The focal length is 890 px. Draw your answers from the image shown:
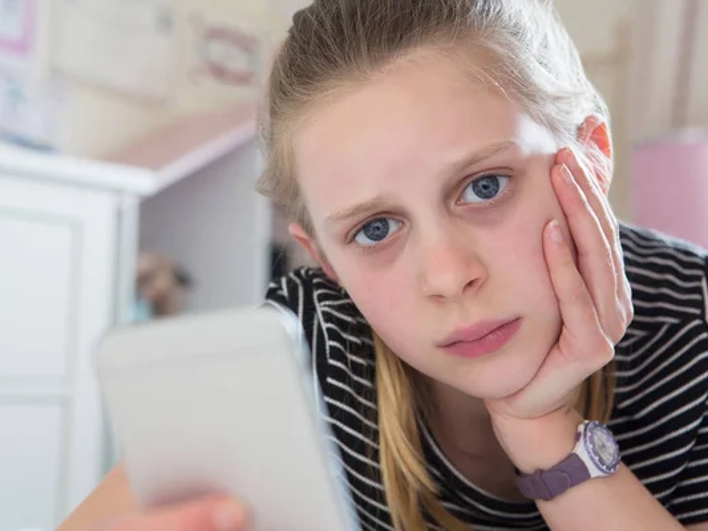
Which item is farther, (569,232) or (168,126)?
(168,126)

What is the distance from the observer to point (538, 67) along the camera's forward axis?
0.72m

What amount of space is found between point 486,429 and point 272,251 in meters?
1.24

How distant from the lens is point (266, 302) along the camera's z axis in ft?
2.81

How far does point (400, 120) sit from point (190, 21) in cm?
169

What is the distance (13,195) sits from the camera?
123 centimetres

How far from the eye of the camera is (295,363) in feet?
1.28

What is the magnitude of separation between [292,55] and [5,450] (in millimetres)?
747

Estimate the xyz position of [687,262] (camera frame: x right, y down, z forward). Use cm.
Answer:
(32, 0, 87)

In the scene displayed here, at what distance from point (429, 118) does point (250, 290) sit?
1184 mm

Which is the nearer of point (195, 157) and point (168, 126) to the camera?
point (195, 157)

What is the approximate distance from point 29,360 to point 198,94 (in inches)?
44.2

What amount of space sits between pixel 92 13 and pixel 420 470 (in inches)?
59.4

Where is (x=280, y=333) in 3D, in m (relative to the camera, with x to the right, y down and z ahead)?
(-0.03, 0.03, 0.39)

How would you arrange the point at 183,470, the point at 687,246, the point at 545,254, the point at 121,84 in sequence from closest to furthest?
the point at 183,470 → the point at 545,254 → the point at 687,246 → the point at 121,84

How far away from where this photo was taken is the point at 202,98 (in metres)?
2.22

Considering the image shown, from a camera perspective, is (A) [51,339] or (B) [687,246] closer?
(B) [687,246]

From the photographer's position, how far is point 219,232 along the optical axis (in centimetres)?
180

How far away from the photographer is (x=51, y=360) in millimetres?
1265

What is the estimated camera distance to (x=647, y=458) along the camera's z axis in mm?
807

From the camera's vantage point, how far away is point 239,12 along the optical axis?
7.64ft

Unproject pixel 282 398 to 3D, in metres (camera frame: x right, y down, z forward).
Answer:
(-0.03, 0.06, 0.40)

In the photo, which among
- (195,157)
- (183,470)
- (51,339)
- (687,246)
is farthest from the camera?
(195,157)
